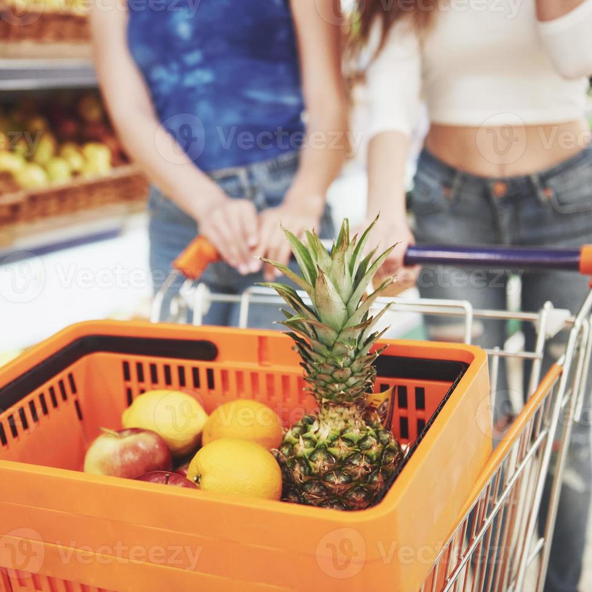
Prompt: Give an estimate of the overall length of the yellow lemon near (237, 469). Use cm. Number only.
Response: 8.4

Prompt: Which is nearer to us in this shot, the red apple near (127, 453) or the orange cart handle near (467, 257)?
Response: red apple

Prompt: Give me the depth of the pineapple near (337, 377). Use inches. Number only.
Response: 34.0

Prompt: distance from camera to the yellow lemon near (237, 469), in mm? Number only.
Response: 851

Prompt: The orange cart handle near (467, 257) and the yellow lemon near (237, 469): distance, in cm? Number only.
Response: 39.5

